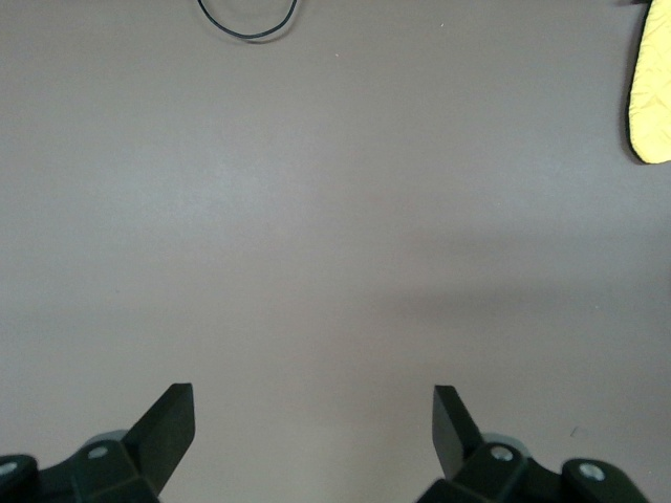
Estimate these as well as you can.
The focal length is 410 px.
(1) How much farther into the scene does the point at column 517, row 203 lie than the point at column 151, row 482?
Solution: 48.2 cm.
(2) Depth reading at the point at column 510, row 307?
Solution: 62.0 cm.
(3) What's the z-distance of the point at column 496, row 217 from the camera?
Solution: 60.6 cm.
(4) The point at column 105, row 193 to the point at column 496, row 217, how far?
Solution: 59.3 cm.
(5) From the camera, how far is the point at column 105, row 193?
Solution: 61.6 cm.
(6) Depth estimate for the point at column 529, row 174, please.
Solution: 59.8 cm.
